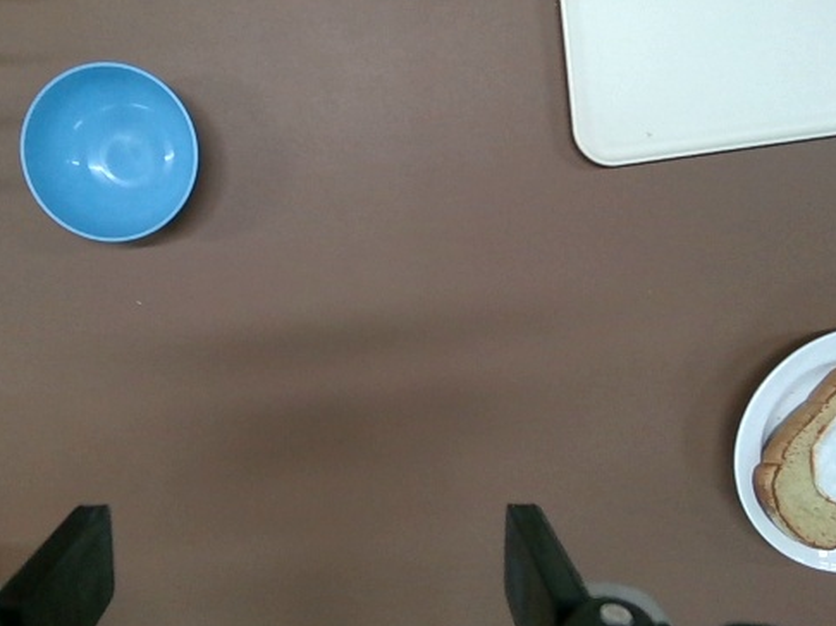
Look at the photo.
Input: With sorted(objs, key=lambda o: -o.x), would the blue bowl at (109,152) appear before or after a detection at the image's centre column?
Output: After
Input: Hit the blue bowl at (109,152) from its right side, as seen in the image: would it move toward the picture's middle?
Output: No
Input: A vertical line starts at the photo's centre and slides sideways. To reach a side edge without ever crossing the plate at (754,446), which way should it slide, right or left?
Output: Left
